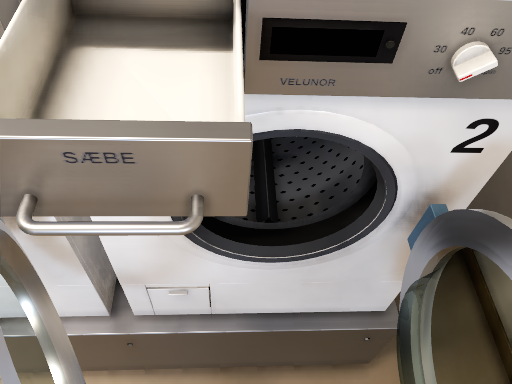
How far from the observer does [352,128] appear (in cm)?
52.6

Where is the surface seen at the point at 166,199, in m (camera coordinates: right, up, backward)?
(-0.066, -0.006, -0.315)

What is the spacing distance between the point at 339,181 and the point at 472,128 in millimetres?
373

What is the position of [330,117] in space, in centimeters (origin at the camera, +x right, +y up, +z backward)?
(8.9, 8.9, -51.0)

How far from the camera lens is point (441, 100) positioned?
0.500 metres

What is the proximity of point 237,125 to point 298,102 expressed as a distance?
233mm

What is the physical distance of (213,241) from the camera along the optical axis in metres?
0.749

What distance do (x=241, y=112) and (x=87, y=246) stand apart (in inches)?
24.63

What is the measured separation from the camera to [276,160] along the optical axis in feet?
3.300

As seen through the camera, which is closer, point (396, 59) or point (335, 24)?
point (335, 24)

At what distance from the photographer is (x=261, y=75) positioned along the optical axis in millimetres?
453

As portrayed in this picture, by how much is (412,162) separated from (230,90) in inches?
11.78

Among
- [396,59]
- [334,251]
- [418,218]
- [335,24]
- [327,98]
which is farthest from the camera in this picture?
[334,251]

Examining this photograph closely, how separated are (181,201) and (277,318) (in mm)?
760

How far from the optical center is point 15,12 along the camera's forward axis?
1.169 ft

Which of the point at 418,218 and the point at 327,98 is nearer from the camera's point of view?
the point at 327,98

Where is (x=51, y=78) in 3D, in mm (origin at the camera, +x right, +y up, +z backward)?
(-198, 110, -412)

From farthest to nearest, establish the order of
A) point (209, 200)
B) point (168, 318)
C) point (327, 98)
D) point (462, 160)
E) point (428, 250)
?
point (168, 318) → point (428, 250) → point (462, 160) → point (327, 98) → point (209, 200)

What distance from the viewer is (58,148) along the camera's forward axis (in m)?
0.268

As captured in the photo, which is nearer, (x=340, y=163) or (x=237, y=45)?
(x=237, y=45)

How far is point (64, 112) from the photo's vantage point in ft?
1.266

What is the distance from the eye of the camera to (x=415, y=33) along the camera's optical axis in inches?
16.57

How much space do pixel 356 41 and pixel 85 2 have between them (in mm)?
300
